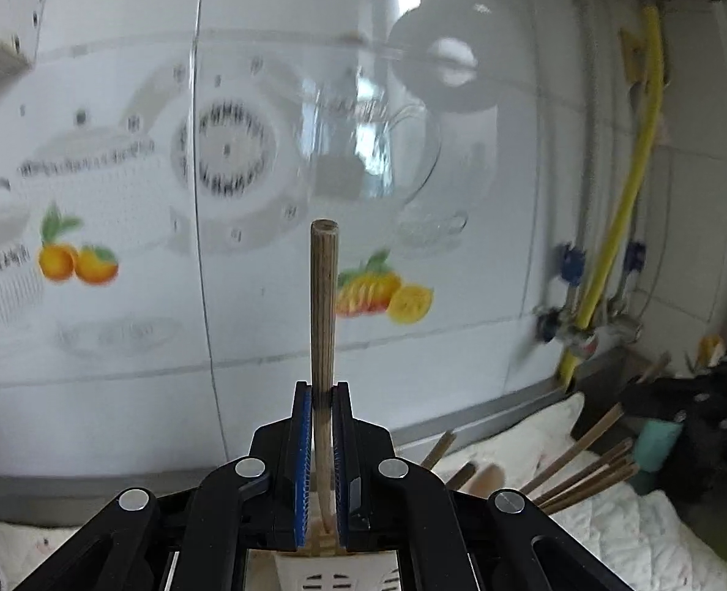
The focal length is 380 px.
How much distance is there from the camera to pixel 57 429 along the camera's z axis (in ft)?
0.758

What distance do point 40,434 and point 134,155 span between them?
0.256 meters

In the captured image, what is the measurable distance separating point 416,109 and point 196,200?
186 mm

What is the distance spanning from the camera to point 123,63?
0.590 ft

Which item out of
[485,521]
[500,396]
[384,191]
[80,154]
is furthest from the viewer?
[500,396]

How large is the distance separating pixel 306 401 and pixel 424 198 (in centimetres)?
23.8

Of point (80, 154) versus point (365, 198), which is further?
point (365, 198)

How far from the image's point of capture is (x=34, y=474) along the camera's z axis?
228 millimetres

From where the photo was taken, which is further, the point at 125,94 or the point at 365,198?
the point at 365,198

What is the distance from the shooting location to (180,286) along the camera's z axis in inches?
9.74

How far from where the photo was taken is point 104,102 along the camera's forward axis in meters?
0.183

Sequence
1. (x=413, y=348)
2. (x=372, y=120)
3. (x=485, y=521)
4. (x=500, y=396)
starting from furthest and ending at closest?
(x=500, y=396) → (x=413, y=348) → (x=372, y=120) → (x=485, y=521)

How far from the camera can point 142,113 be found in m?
0.198

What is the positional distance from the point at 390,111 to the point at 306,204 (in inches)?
3.99

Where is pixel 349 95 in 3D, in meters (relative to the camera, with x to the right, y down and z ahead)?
(-0.007, -0.149, 0.255)

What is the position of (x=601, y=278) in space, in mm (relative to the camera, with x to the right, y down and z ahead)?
(312, -23, 422)

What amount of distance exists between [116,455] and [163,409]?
0.075 metres

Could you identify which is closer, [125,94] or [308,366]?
[125,94]

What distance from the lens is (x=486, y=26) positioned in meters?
0.281

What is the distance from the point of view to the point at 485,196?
33.6cm

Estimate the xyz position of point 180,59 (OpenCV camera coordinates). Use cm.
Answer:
(-11.9, -16.1, 19.6)

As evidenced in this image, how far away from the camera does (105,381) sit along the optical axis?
24.1cm

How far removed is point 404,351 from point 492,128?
22.7 cm
